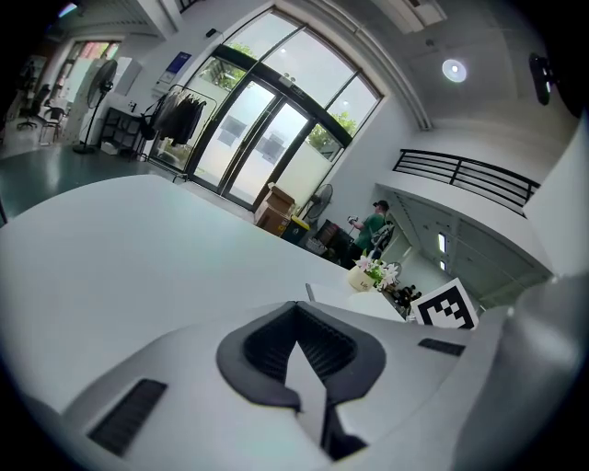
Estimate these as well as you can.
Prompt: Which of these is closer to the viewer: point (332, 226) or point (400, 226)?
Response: Point (332, 226)

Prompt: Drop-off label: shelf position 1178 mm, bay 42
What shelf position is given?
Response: The shelf position is 1178 mm.

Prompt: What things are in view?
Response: A white table, a gripper, flowers, a black and white marker, a cardboard box, fans, a clothes rack, glass doors, a railing and a person.

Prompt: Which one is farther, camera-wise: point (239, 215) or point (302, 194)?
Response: Point (302, 194)

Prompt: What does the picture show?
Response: A fisheye view from a gripper over a white table in a bright indoor space, with glass doors and a person in the background.

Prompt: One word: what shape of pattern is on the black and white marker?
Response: Squares

